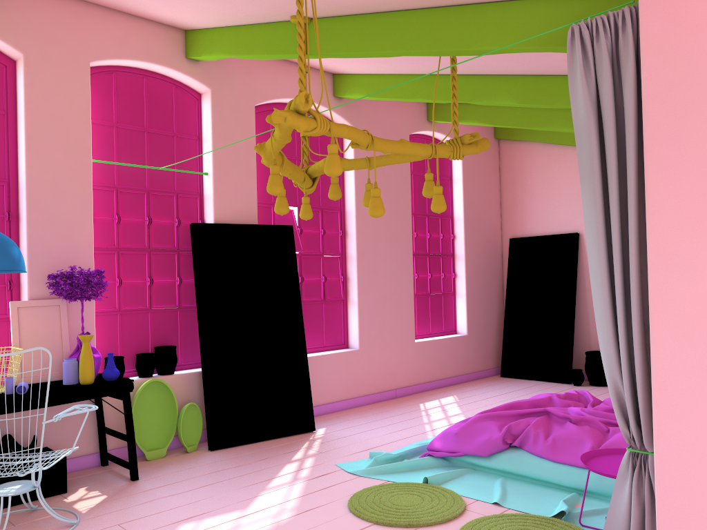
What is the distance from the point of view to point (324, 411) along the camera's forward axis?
23.8ft

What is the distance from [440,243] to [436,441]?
442 centimetres

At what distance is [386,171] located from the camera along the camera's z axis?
8.16 m

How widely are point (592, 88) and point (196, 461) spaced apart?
4.41 m

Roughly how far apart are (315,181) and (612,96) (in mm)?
2475

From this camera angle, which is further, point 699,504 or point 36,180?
point 36,180

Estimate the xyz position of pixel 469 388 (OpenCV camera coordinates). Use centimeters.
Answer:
(166, 165, 872)

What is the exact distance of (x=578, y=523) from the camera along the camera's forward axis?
3.86m

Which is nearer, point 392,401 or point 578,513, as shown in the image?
point 578,513

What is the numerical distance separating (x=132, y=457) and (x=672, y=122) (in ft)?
14.6

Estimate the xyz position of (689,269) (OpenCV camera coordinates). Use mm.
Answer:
(1389, -11, 2531)

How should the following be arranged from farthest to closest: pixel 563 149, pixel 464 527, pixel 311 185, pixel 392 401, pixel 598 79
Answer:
pixel 563 149, pixel 392 401, pixel 311 185, pixel 464 527, pixel 598 79

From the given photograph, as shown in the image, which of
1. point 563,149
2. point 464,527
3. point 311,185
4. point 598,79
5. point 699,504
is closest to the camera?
point 699,504

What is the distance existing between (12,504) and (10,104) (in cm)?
323

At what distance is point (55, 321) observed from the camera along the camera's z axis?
513 centimetres

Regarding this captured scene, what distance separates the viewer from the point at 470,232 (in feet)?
31.1

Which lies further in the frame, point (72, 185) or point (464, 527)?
point (72, 185)

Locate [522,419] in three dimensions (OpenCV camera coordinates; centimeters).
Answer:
(136, 118, 493)

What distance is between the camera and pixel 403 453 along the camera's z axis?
5.34 metres

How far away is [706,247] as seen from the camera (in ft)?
8.15

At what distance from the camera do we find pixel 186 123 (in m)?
6.36

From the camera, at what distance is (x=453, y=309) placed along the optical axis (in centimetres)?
946

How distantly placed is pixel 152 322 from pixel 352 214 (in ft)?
9.53
